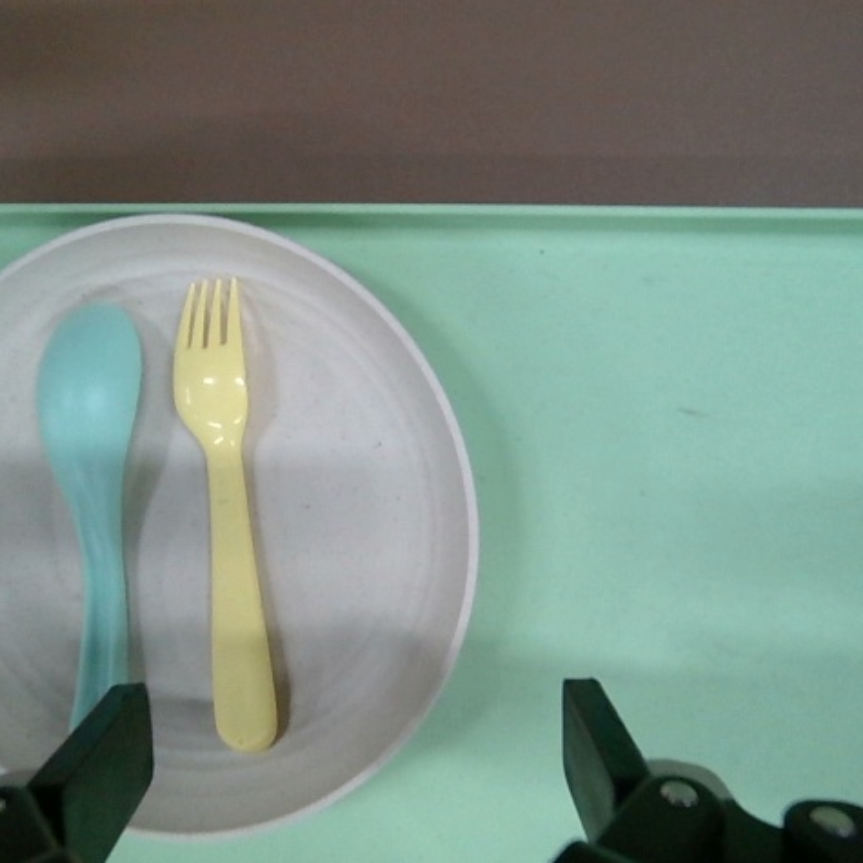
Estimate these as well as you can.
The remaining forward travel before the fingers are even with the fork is seven centimetres.
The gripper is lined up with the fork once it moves five centimetres to the left and three centimetres up.
